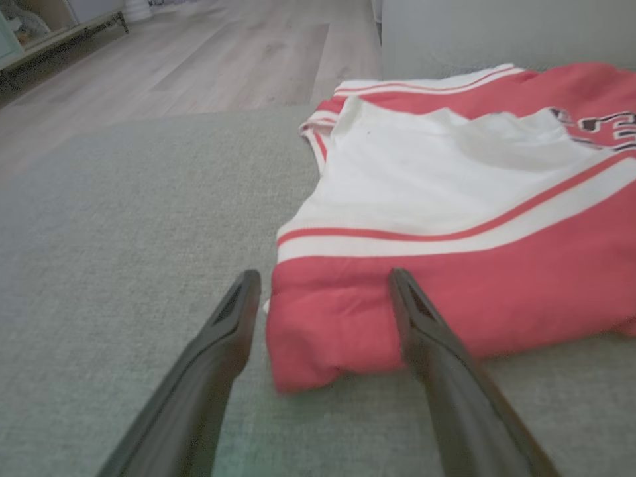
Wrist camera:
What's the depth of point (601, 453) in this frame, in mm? 77 mm
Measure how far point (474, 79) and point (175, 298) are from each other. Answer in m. 0.267 m
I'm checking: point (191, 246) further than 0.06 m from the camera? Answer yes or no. yes
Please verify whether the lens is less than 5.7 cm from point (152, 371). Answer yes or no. no
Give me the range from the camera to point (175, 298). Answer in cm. 13.2 cm
